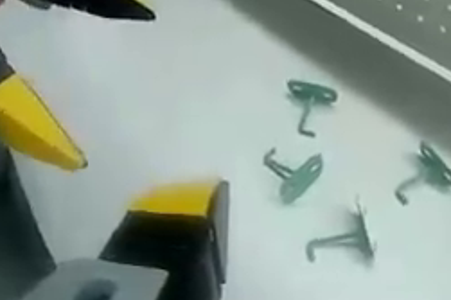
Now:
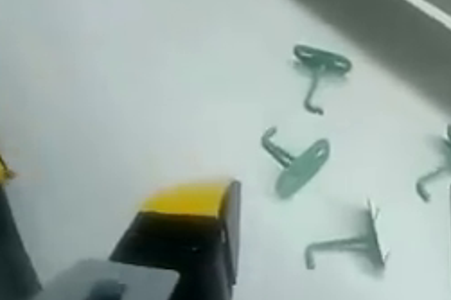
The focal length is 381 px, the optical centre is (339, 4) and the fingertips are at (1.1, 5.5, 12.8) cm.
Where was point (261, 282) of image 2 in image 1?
[269, 275]
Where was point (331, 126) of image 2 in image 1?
[322, 145]
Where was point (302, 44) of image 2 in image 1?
[294, 78]
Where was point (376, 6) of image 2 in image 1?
[356, 46]
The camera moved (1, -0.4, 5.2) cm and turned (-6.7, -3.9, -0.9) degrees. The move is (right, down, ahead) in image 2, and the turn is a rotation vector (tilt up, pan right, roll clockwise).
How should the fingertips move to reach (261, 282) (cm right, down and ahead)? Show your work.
Match in image 1: (269, 275)
Lens distortion: significant, but it mostly cancels in the depth
Corrected for the turn = (269, 275) rotated by (6.7, 3.9, 0.9) degrees = (296, 210)
Shift in y = 210 - 282 = -72 px
Pixels from centre = 210 - 4 = 206 px
Depth = (focal length · move down - pixels from centre · move ahead) / shift = (381 · (-0.4) - 206 · 5.2) / (-72) = (-152.4 - 1071.2) / (-72) = -1223.6 / (-72) = 17.0 cm
Right of the camera ≈ -4.4 cm
Down from the camera ≈ 15.8 cm
From the fingertips = (right, down, depth) - fingertips = (-4.4, 15.8, 17.0) - (1.1, 5.5, 12.8) = (-5.5, 10.3, 4.2) cm
If I closed now, would that point be between the fingertips? no
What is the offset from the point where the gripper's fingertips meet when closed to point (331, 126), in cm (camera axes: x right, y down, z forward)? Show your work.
Match in image 1: (322, 145)
Lens distortion: too large to triangulate
Estimated depth ≈ 24.7 cm
Right of the camera ≈ -0.5 cm
Down from the camera ≈ 8.2 cm
From the fingertips = (right, down, depth) - fingertips = (-0.5, 8.2, 24.7) - (1.1, 5.5, 12.8) = (-1.6, 2.7, 11.9) cm
If I closed now, would that point be between the fingertips? no
